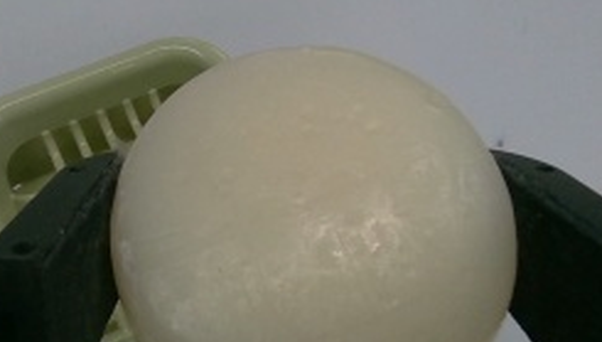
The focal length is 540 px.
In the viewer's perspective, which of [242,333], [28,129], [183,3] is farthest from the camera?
[183,3]

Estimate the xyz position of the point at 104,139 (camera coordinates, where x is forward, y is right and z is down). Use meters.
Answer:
(0.164, -0.062, -0.010)

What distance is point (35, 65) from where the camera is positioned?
18.9cm

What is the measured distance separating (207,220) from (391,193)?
2.6 cm

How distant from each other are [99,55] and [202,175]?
139 mm

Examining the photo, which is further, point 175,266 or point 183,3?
point 183,3

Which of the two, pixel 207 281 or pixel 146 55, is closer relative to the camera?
pixel 207 281

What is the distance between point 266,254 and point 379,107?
0.03 m

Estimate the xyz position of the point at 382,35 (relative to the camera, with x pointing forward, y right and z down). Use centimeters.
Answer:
(21.6, 3.2, -5.4)

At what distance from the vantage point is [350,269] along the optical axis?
0.07 metres

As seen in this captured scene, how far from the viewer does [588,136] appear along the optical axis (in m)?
0.20

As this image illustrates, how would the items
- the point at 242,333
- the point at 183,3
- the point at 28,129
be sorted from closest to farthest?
the point at 242,333, the point at 28,129, the point at 183,3

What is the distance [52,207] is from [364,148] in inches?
1.82

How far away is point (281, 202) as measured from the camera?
74 mm

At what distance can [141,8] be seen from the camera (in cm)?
20.7

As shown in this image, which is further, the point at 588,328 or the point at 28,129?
the point at 28,129

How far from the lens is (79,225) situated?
0.237ft

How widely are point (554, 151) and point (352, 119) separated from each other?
14.5 cm

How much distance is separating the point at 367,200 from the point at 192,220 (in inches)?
0.97

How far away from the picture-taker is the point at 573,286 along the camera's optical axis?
0.257 ft

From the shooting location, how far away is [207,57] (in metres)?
0.16

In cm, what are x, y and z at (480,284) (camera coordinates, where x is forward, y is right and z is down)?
(7.6, 2.4, 1.5)

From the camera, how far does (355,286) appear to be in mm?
71
